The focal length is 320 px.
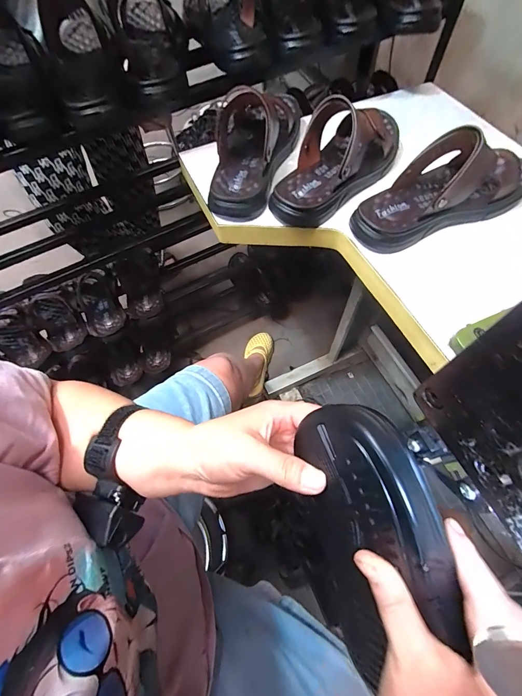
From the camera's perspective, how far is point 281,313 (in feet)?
3.953

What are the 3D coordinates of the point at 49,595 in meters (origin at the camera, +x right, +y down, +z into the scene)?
(-0.139, 0.163, 0.208)

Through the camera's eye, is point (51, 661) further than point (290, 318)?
No

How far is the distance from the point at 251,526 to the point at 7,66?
1104 mm

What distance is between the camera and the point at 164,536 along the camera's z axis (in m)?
0.411

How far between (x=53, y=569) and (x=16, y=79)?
0.707 meters

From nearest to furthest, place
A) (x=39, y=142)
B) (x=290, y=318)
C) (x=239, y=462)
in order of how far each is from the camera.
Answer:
(x=239, y=462) → (x=39, y=142) → (x=290, y=318)

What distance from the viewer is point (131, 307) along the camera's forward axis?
835 millimetres

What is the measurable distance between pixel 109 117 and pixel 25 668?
59.6 cm

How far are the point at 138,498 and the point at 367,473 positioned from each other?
211 millimetres

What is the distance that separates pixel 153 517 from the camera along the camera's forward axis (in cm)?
40.6

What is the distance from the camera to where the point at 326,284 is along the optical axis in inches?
45.12

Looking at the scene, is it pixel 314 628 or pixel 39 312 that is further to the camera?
pixel 39 312

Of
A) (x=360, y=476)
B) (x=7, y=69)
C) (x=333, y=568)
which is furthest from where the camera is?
(x=333, y=568)

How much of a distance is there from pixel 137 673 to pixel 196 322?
972 mm

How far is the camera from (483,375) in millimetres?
95

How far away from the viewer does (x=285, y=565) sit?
88.4 cm

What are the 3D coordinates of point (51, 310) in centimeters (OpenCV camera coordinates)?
(-56.2, -10.1, 85.1)

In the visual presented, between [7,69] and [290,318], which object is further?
[290,318]

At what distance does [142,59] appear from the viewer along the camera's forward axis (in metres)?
0.507

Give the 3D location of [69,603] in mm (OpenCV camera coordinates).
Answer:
(-131, 174, 216)

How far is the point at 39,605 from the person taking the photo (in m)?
0.200

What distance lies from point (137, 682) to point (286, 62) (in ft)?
2.540
